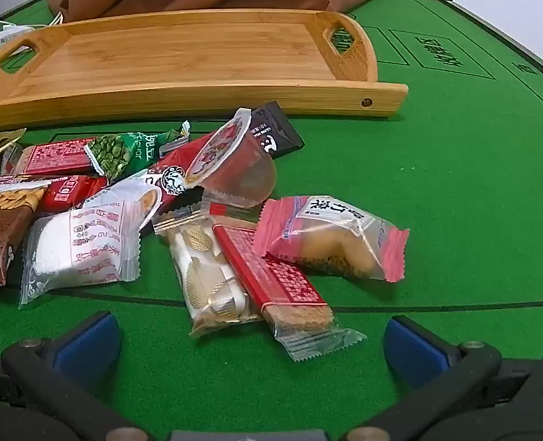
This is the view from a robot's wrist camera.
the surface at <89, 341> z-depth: 10.9 cm
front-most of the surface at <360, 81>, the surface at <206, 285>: The surface at <206, 285>
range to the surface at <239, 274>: 15.9 cm
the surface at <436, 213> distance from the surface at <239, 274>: 12.5 cm
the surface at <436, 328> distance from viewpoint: 16.3 cm
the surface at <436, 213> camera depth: 22.1 cm
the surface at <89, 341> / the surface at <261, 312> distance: 6.3 cm
